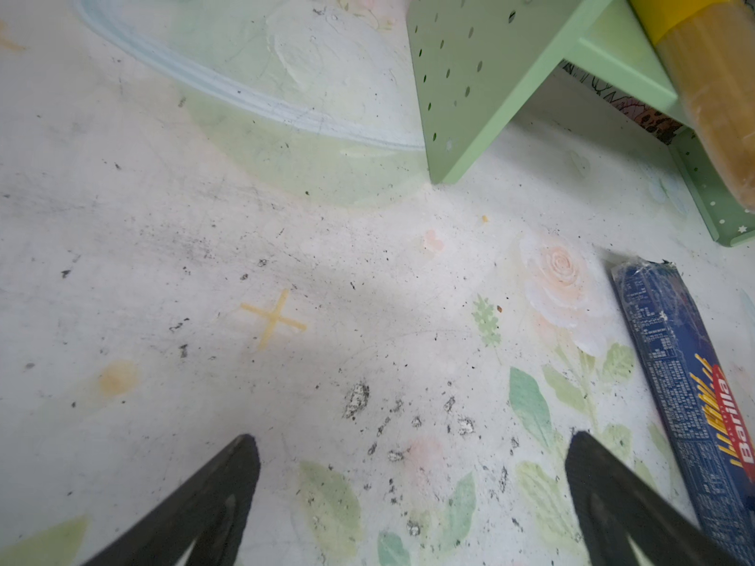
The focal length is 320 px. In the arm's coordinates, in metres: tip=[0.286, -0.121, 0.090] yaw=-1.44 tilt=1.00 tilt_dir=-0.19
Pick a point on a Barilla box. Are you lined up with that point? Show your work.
Barilla box: pixel (733, 498)
Where the gripper would land, going straight down: (341, 452)
Gap right in the picture ~ 0.284 m
Gap up in the picture ~ -0.032 m
Picture right, in the arm's axes = (cos(yaw), sin(yaw)) = (cos(-1.44), sin(-1.44)) = (0.130, -0.991)
Picture up, in the arm's axes = (-sin(yaw), cos(yaw)) = (0.991, 0.130)
Move = gap right * picture right + gap up * picture up = 0.284 * (0.130, -0.991) + (-0.032) * (0.991, 0.130) = (0.005, -0.286) m
Target = tip + move = (0.286, -0.121) + (0.005, -0.286) = (0.291, -0.407) m
Length of the move = sqrt(0.005**2 + (-0.286)**2) = 0.286 m
Lined up (within 0.02 m)? 0.286 >= 0.02, so no
